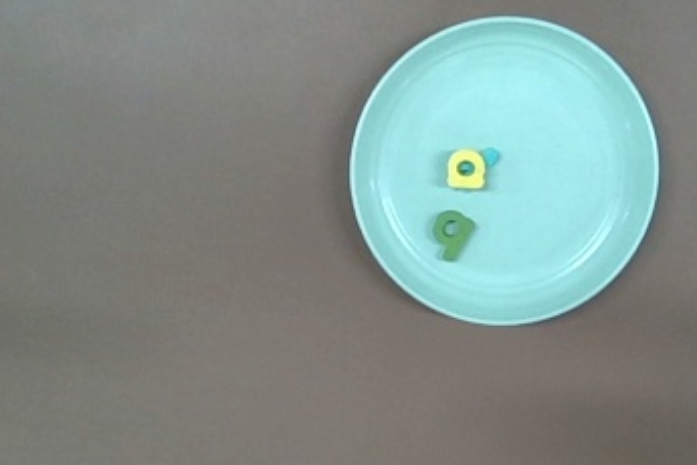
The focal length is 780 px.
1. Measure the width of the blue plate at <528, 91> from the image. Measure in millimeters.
That'd be about 200 millimeters.
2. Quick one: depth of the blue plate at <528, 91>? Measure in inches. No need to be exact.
Approximately 20 inches.
